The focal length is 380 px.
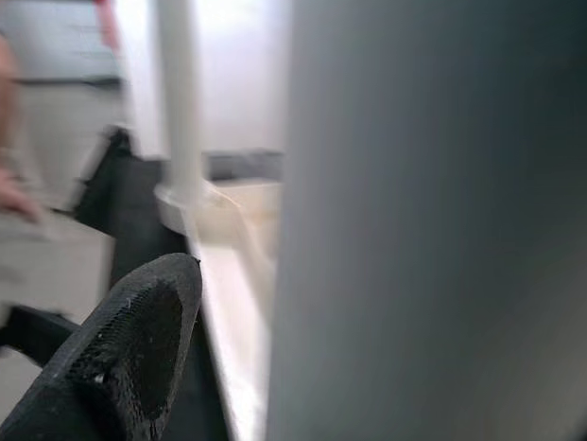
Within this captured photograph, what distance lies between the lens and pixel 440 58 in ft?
0.203

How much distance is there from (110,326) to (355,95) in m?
0.060

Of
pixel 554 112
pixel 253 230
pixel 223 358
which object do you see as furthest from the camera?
pixel 253 230

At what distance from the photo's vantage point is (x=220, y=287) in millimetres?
290

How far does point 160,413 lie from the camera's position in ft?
0.224

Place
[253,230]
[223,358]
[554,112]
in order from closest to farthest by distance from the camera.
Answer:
[554,112]
[223,358]
[253,230]

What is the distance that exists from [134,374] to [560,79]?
8.1 cm

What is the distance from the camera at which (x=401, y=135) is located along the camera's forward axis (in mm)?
66

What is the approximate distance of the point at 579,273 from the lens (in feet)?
0.201

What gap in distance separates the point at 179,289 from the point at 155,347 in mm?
12

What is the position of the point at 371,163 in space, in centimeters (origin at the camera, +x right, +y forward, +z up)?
(1.4, 7.1, 1.1)

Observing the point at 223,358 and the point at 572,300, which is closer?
the point at 572,300

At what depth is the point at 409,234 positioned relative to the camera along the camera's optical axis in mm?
70

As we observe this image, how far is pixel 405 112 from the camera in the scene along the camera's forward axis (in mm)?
65

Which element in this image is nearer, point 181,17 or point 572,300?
point 572,300

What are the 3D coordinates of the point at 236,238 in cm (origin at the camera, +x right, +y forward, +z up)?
(-5.2, 35.5, -1.6)

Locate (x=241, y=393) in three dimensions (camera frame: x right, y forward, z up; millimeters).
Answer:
(-30, 220, -99)

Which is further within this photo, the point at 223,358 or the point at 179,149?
the point at 179,149

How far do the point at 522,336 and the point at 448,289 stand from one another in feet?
0.051

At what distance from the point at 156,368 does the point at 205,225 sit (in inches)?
11.39

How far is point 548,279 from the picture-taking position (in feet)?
0.205

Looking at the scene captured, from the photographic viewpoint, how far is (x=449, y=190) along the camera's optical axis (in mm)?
63
